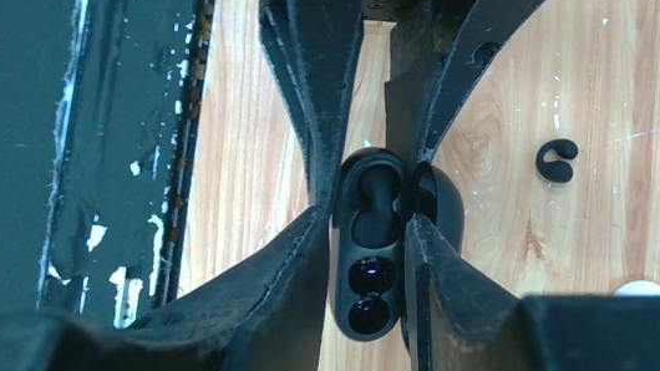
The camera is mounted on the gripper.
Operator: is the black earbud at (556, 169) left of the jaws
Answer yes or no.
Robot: No.
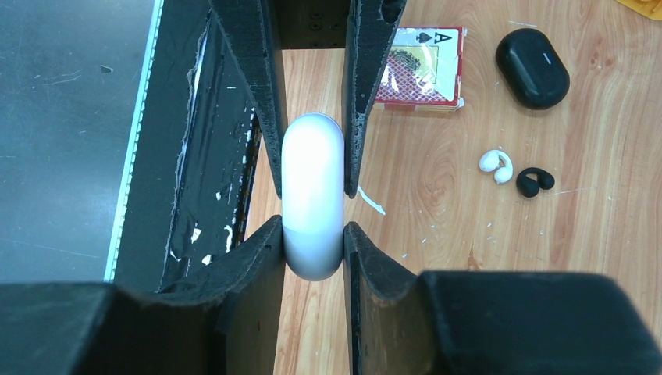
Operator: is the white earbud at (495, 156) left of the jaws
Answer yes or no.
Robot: No.
